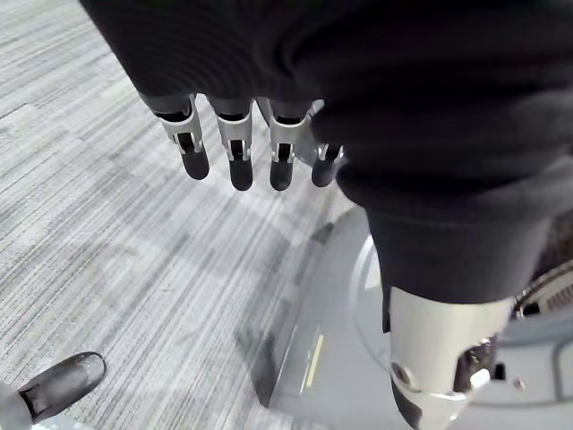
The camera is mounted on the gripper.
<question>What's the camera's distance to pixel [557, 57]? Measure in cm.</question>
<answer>4</answer>
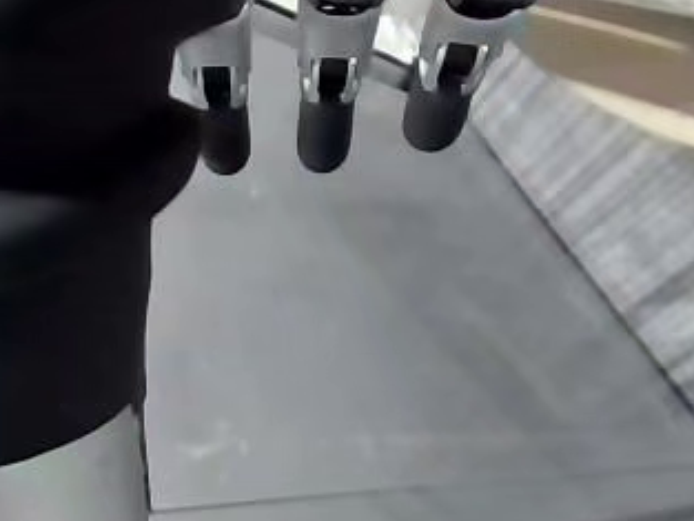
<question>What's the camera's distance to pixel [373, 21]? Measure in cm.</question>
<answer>15</answer>
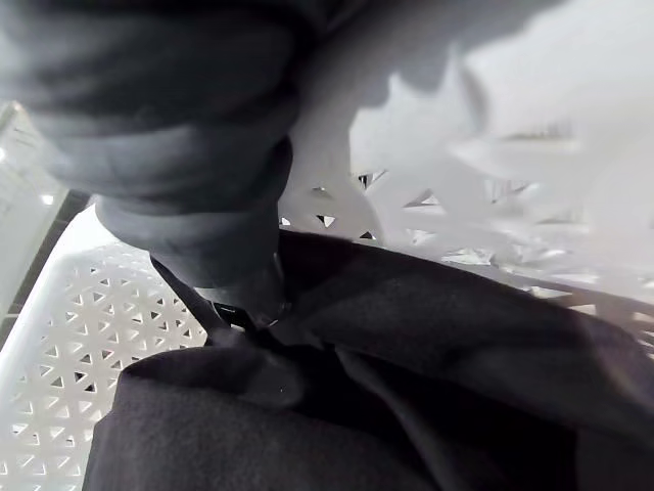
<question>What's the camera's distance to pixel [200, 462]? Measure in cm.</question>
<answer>8</answer>
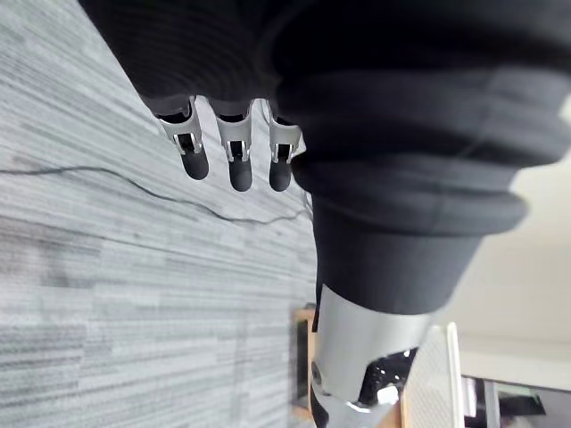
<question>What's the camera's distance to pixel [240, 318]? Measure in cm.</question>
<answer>83</answer>
